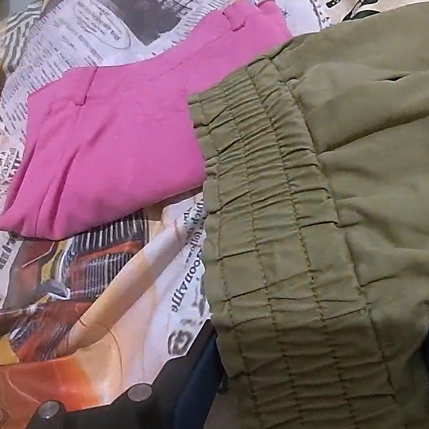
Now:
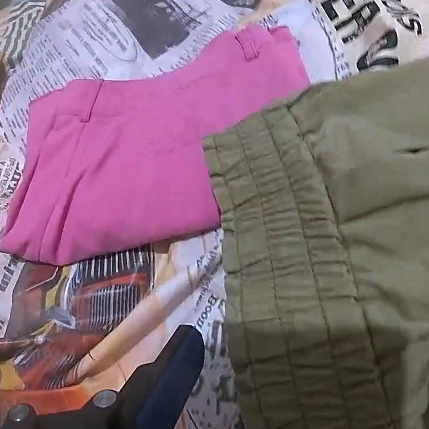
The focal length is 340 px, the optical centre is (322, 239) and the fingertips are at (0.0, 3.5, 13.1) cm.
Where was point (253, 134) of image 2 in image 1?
[236, 85]
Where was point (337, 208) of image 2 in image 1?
[317, 138]
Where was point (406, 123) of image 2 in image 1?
[386, 58]
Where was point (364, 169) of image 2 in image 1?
[343, 98]
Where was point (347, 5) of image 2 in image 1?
out of view
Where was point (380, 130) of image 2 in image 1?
[361, 67]
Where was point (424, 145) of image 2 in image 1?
[406, 74]
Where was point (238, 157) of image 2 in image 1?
[221, 107]
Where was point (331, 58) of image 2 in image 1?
[317, 22]
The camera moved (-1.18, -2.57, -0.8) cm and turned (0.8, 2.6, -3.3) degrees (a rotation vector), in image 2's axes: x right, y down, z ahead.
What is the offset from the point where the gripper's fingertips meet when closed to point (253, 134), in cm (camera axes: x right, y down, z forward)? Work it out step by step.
In image 1: (236, 85)
Lens distortion: too large to triangulate
Depth ≈ 16.2 cm
Right of the camera ≈ -3.5 cm
Down from the camera ≈ -5.3 cm
Offset = (right, down, depth) - fingertips = (-3.5, -5.3, 16.2) - (0.0, 3.5, 13.1) = (-3.5, -8.8, 3.1) cm
If I closed now, would that point be between the fingertips? no
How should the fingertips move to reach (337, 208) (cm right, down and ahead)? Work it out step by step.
In image 1: (317, 138)
Lens distortion: small
Corrected for the turn = (317, 138) rotated by (-0.8, -2.6, 3.3) degrees = (307, 142)
Parallax in y = 142 - 208 = -66 px
Pixels from centre = 142 - 239 = -97 px
Depth = (focal length · move down - pixels from centre · move ahead) / parallax = (340 · (-2.57) - (-97) · (-0.8)) / (-66) = (-873.8 - 77.6) / (-66) = -951.4 / (-66) = 14.4 cm
Right of the camera = (x - centre x) · depth / focal length = (337 - 322) · 14.4 / 340 = 0.6 cm
Down from the camera = (y - centre y) · depth / focal length = (208 - 239) · 14.4 / 340 = -1.3 cm
Offset = (right, down, depth) - fingertips = (0.6, -1.3, 14.4) - (0.0, 3.5, 13.1) = (0.6, -4.8, 1.3) cm
If I closed now, would that point be between the fingertips? no
